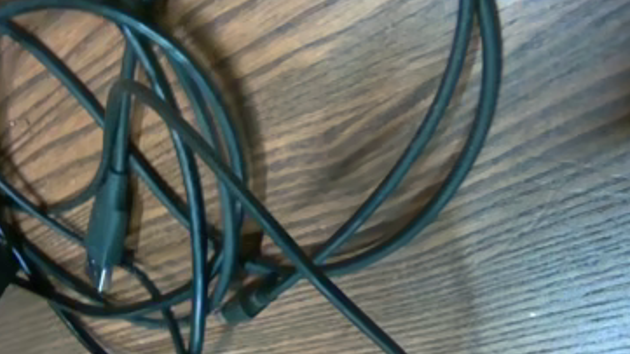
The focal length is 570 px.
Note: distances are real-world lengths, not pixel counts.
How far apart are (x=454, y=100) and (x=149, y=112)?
97 millimetres

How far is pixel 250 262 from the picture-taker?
18.3cm

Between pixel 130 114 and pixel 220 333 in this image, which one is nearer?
pixel 130 114

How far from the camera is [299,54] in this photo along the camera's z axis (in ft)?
0.499

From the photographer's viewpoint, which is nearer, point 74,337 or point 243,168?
point 243,168

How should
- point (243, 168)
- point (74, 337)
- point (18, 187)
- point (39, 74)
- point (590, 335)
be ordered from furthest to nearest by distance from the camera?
point (74, 337) → point (18, 187) → point (39, 74) → point (243, 168) → point (590, 335)

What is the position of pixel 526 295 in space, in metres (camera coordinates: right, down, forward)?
(0.057, 0.032, 0.149)

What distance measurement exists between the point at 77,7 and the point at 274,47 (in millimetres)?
58

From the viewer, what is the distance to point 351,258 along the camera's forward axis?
164 millimetres

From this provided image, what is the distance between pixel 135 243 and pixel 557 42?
156mm

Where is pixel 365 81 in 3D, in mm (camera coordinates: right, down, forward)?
(13, -24, 147)

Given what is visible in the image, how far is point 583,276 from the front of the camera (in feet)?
0.458

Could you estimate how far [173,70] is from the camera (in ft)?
0.562

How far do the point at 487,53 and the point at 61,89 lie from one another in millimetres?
142

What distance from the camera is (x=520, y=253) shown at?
145 mm

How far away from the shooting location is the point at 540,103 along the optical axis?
0.427 feet

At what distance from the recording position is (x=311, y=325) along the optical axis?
0.186 metres

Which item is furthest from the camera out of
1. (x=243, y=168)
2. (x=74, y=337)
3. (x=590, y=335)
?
(x=74, y=337)

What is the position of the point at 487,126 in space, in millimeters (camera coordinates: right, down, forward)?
(41, -12, 134)

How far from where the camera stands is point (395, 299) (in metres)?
0.168

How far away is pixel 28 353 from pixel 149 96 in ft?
0.606

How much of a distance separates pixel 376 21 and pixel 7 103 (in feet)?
0.480

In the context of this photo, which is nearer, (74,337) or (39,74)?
(39,74)
